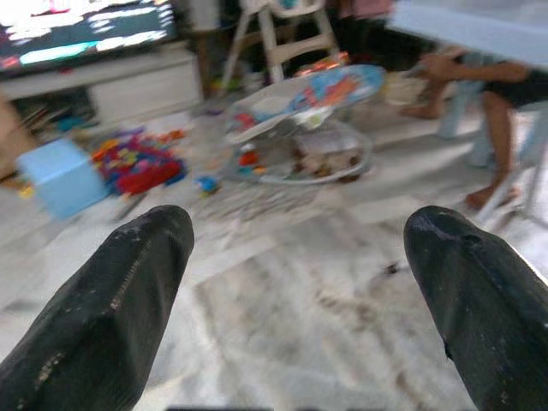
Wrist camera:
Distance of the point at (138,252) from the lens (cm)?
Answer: 7.0 centimetres.
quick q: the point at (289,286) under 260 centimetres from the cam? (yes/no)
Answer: Yes.
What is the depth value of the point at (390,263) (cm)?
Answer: It's 111.2 centimetres away.
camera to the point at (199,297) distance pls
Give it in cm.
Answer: Looks like 105.1 centimetres.
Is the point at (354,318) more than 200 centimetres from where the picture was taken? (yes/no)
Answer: No.
